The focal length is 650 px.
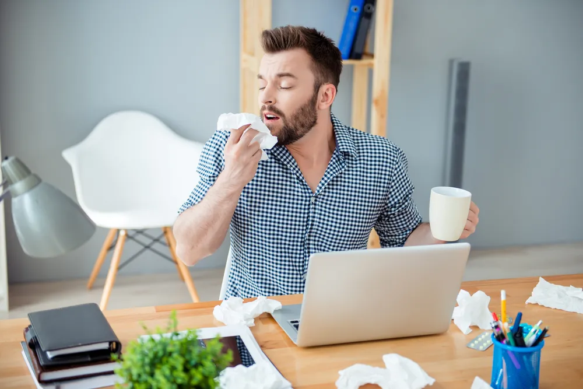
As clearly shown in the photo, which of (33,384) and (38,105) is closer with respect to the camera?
(33,384)

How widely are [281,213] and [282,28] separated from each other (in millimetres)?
492

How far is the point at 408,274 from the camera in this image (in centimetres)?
116

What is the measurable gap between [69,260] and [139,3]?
127 centimetres

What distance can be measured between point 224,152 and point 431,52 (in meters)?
2.32

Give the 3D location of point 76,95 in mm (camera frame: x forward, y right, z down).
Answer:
(3014, -1001, -459)

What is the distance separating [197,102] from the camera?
320 cm

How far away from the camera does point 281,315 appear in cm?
131

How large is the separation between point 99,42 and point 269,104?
1.63 metres

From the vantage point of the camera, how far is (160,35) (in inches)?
121

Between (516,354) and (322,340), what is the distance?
0.34 metres

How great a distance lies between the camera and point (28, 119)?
298 centimetres

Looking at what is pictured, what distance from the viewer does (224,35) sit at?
3.17 metres

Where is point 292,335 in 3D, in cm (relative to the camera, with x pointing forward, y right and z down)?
(122, 0, 27)

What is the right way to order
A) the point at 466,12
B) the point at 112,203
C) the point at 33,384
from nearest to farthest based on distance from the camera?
1. the point at 33,384
2. the point at 112,203
3. the point at 466,12

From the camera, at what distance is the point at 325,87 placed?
1758 mm

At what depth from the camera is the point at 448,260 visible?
1.17 metres

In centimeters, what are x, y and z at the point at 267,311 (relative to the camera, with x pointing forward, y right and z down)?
(132, -5, 24)

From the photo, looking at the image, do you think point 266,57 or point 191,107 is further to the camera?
point 191,107

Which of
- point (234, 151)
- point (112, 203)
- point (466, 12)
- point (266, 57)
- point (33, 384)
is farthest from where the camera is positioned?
point (466, 12)

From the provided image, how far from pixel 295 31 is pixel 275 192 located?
0.43 metres

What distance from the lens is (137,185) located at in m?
2.99

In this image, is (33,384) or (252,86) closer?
(33,384)
